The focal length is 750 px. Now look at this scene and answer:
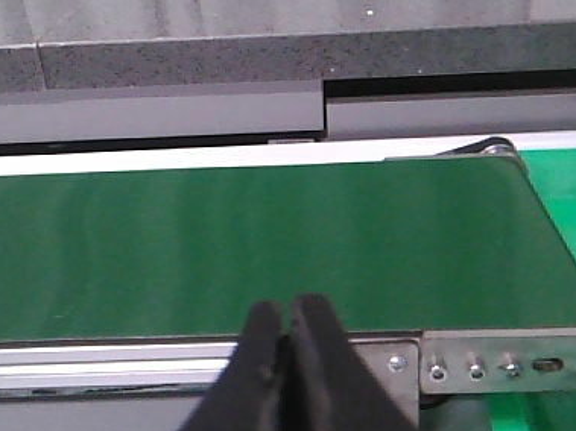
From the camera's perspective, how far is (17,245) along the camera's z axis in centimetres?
37.2

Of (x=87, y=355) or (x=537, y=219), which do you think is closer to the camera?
(x=87, y=355)

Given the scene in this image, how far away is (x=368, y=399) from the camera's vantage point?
0.278 feet

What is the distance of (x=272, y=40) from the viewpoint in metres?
0.573

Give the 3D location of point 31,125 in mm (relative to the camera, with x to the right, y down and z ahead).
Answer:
(-216, -76, 624)

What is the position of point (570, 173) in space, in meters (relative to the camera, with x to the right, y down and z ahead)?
(0.190, -0.028, 0.507)

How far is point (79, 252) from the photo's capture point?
364 mm

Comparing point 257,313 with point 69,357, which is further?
point 69,357

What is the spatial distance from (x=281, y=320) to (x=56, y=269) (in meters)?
0.268

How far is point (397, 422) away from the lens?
0.264 ft

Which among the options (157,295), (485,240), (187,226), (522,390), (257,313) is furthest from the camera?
(187,226)

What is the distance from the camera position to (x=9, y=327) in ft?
1.039

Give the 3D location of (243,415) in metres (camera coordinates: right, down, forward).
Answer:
(-0.005, 0.021, 0.083)

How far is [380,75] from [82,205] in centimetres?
27.8

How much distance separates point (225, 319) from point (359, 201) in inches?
4.41

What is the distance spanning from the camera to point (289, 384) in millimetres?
91

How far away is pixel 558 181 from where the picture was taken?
1.668 ft

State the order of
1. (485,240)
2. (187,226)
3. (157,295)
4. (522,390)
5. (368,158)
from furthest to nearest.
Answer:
(368,158) → (187,226) → (485,240) → (157,295) → (522,390)

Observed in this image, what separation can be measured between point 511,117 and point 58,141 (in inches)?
15.04

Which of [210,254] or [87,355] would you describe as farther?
[210,254]

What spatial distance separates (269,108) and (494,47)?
185 millimetres

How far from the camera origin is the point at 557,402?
0.356m

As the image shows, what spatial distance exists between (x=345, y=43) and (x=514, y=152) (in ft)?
0.627
